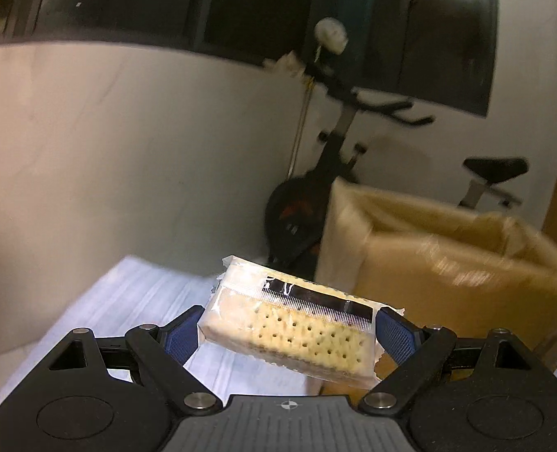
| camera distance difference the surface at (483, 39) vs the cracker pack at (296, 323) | 84.1 cm |
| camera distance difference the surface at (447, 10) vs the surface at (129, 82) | 21.0 cm |
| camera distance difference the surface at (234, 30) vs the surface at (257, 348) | 108.3 cm |
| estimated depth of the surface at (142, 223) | 109.4 cm |
